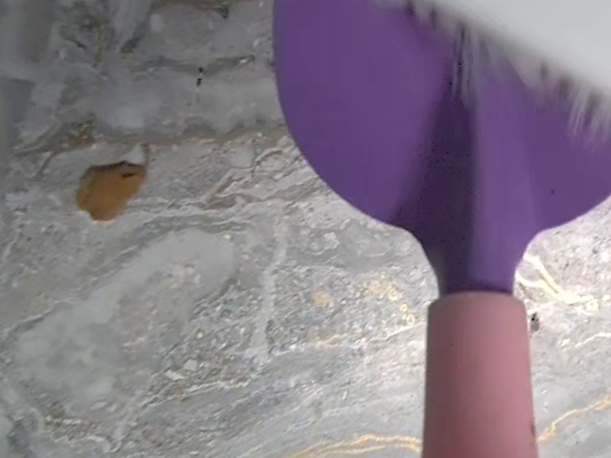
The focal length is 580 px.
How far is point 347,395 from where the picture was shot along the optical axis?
0.781 ft

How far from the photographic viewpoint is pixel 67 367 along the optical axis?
9.78 inches

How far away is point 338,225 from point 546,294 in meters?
0.086

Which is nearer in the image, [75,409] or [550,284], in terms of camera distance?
[550,284]

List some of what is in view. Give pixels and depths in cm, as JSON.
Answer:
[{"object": "purple trowel", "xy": [386, 112], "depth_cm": 10.7}]

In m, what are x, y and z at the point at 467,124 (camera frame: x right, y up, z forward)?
(0.029, 0.018, 0.101)

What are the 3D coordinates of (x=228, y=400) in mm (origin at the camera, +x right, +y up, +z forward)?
(-26, -62, 245)

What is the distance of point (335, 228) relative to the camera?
0.224 meters

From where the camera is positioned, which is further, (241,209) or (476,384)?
(241,209)

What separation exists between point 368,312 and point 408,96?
0.134 metres

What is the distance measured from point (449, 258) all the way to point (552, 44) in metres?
0.038

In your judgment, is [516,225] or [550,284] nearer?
[516,225]

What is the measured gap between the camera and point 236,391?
0.243 metres

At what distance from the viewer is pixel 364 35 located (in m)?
0.106

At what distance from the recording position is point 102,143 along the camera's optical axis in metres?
0.228

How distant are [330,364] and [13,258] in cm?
11.2

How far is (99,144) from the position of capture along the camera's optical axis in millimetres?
228

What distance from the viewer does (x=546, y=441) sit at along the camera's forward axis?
23.3 cm
